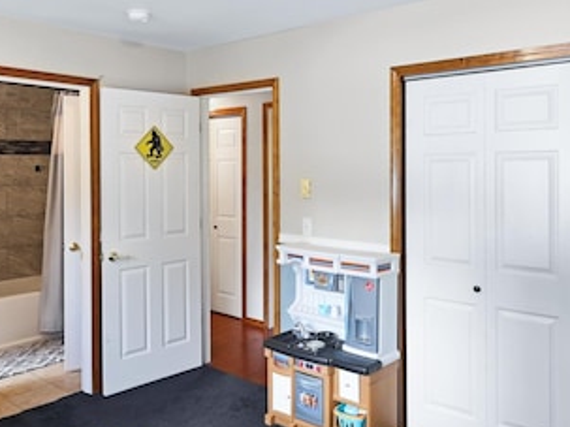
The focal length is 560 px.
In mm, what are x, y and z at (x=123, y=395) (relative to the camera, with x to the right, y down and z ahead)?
(-1072, 1200, 3940)

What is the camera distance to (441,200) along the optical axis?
10.1 ft

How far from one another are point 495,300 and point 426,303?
409mm

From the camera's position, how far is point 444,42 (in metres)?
2.94

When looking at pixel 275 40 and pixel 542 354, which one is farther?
pixel 275 40

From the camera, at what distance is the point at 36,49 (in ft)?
11.5

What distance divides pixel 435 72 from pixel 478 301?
125 cm

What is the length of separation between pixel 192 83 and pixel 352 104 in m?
1.57

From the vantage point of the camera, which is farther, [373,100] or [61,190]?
[61,190]

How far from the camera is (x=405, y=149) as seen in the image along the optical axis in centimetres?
319

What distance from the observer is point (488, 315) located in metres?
2.97

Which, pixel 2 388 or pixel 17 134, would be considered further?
pixel 17 134

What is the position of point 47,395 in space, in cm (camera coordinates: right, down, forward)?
(-159, 121, 399)

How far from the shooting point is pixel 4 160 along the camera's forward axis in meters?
5.41

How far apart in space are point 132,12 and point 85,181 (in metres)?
1.30

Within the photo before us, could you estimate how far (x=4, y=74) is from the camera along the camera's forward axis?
3396mm

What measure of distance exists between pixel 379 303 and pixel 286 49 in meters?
1.76

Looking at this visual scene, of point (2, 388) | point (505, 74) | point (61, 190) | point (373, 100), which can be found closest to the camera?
point (505, 74)

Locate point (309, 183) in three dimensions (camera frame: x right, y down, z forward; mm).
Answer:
(164, -205, 3663)

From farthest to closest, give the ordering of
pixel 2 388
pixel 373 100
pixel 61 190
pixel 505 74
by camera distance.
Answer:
pixel 61 190, pixel 2 388, pixel 373 100, pixel 505 74

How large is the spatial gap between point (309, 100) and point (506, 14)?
133 cm

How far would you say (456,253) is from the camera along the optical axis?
3050mm

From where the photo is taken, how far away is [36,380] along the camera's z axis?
427cm
